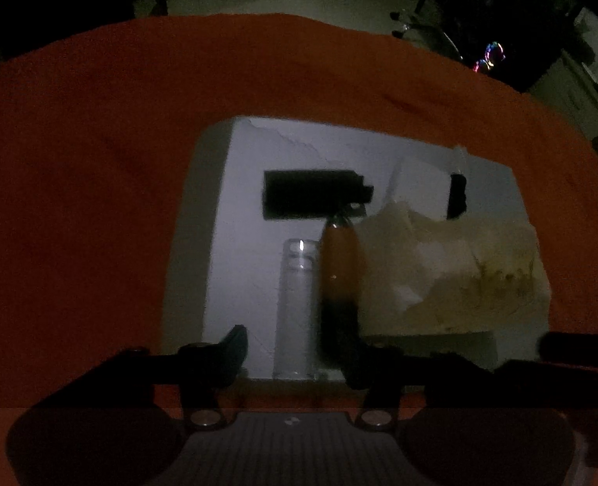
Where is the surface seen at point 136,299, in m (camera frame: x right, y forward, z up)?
(-0.128, 0.196, -0.043)

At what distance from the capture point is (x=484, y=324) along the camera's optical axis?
157 mm

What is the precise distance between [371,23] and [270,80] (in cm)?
146.1

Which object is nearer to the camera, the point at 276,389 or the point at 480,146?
the point at 276,389

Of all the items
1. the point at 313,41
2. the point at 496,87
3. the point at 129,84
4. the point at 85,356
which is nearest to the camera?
the point at 85,356

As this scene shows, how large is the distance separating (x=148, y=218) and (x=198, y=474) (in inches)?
8.84

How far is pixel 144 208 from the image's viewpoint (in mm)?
224

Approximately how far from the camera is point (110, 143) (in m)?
0.244

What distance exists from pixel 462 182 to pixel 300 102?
0.192m

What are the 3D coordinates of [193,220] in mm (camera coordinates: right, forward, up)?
(-84, 219, 19)

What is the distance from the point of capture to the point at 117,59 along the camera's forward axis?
297 millimetres

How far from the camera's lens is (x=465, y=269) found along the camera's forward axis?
5.22 inches

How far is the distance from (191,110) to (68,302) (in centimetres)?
22.7

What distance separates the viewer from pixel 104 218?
0.705 ft

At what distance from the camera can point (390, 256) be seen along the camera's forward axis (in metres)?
0.154

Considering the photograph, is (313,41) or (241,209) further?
(313,41)

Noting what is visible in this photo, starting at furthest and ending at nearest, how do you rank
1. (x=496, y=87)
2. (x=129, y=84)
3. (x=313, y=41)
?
(x=496, y=87)
(x=313, y=41)
(x=129, y=84)

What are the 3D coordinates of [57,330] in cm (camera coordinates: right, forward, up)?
(-20.8, 17.2, -7.1)

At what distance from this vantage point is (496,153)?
32.8 centimetres

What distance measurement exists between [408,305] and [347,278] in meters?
0.062

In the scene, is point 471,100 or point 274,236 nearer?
point 274,236

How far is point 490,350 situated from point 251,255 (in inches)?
8.80

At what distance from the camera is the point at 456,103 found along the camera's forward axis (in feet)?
1.161
